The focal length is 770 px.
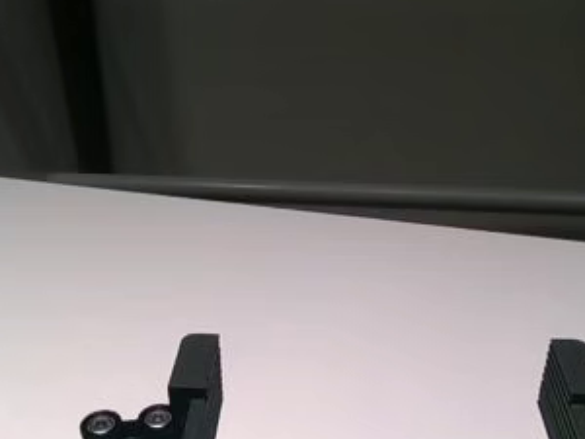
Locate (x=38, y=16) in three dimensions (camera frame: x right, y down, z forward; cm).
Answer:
(-29.5, -23.5, 92.4)

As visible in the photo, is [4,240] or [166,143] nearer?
[4,240]

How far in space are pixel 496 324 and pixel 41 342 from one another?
8.52 inches

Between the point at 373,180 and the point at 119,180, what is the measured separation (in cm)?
31.4

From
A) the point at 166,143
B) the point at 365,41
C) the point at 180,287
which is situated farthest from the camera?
the point at 166,143

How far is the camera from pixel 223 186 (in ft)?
2.66

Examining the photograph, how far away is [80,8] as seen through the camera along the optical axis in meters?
0.96

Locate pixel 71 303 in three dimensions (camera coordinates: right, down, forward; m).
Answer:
(-0.112, 0.043, 0.393)

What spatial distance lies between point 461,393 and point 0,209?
0.32 meters

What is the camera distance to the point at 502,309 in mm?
378

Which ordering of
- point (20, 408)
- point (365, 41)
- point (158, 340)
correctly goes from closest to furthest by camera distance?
point (20, 408), point (158, 340), point (365, 41)

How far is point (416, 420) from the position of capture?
1.012ft

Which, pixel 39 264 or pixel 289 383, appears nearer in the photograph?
pixel 289 383

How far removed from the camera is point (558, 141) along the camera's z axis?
89.3cm

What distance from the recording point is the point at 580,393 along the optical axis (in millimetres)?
154

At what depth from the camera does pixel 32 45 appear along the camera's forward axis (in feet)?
2.98

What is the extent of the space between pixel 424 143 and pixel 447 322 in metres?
0.58

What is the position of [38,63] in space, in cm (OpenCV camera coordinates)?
(-29.7, -18.2, 92.7)

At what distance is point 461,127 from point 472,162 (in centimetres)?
4.8

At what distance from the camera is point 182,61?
0.93 meters

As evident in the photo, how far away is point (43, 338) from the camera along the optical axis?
36.7cm

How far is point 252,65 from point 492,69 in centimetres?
27.7

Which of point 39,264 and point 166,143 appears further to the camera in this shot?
point 166,143
